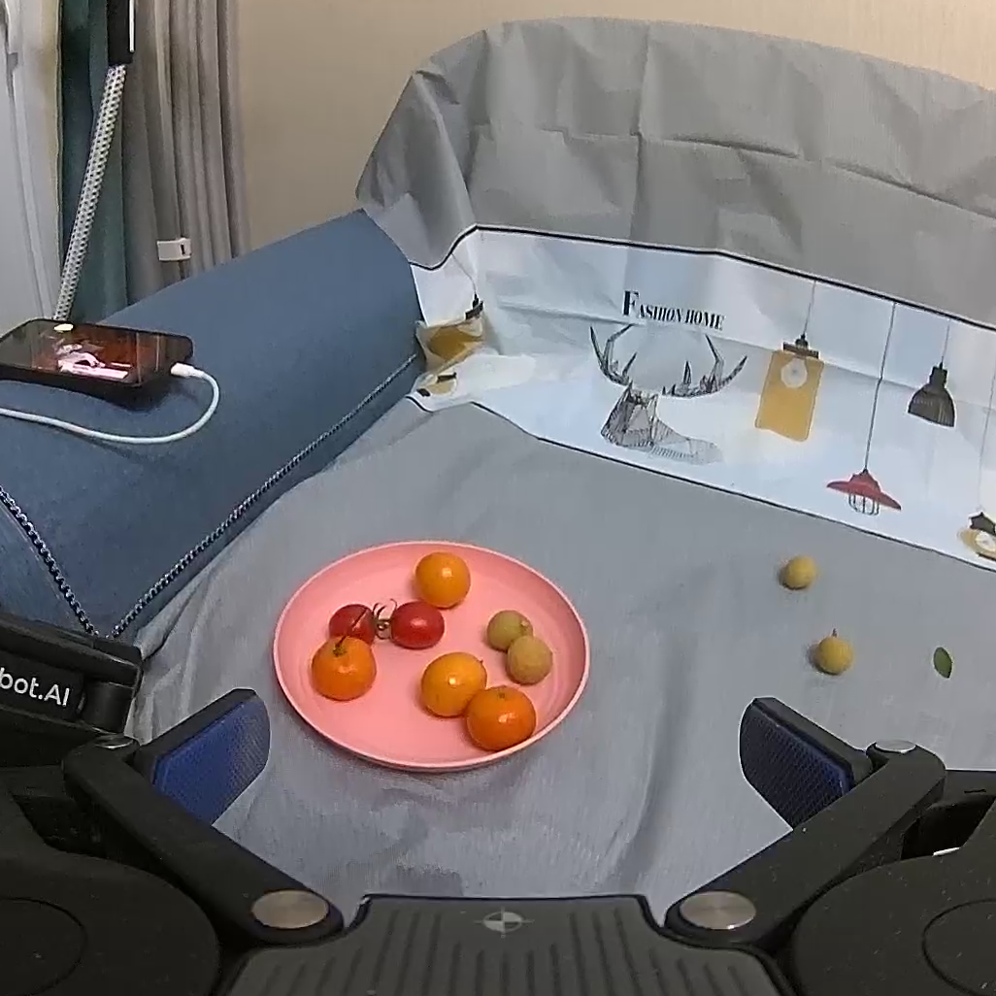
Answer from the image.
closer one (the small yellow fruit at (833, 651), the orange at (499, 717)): the orange
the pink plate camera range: 42.2 centimeters
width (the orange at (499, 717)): 4.0 centimeters
